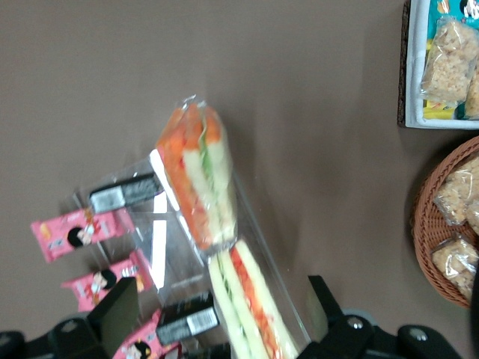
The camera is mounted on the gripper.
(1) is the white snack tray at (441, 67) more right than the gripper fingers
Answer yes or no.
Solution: Yes
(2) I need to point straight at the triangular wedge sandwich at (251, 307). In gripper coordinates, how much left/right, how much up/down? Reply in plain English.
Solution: The alignment correction needed for the triangular wedge sandwich at (251, 307) in the gripper's frame is 1.7cm right and 8.4cm down.
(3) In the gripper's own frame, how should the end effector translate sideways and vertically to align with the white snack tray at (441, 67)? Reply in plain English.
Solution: To center the white snack tray at (441, 67) on the tool axis, the gripper moves 29.5cm right and 18.1cm up.
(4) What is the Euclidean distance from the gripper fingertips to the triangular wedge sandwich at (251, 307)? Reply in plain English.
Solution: Measured at the fingertips, my distance to the triangular wedge sandwich at (251, 307) is 14.0cm.
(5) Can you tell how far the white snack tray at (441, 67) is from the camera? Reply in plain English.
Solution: Relative to the camera, the white snack tray at (441, 67) sits at a depth of 41.1cm.
